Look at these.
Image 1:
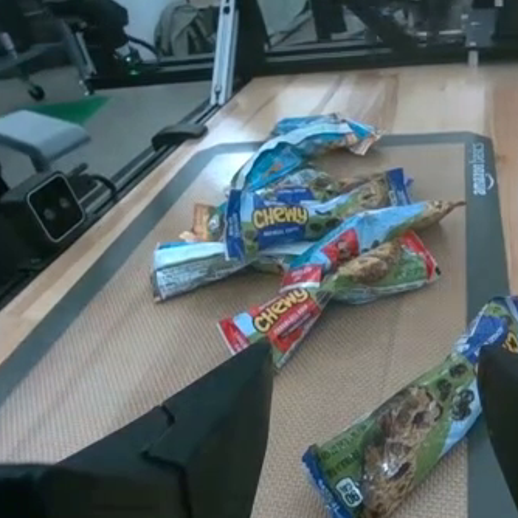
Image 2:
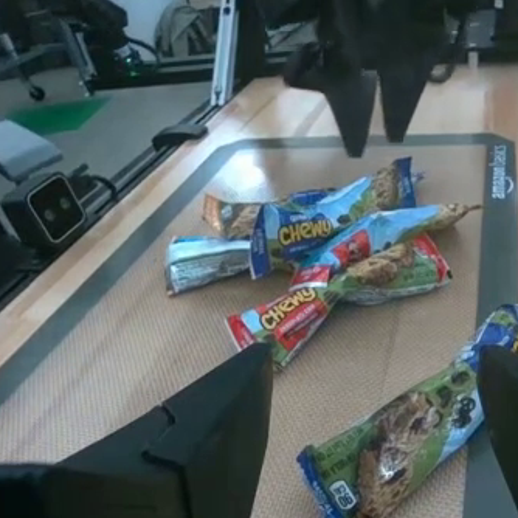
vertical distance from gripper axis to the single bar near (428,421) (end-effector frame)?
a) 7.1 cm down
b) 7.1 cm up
a)
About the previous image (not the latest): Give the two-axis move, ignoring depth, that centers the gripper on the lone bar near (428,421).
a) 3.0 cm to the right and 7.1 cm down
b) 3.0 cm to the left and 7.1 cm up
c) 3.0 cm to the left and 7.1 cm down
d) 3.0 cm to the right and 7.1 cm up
a)
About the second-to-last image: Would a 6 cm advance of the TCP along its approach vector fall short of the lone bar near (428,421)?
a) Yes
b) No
a)
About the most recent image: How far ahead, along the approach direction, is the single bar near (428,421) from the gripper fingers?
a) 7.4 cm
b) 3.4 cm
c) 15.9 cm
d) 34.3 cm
a)
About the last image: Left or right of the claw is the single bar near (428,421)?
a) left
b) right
b)
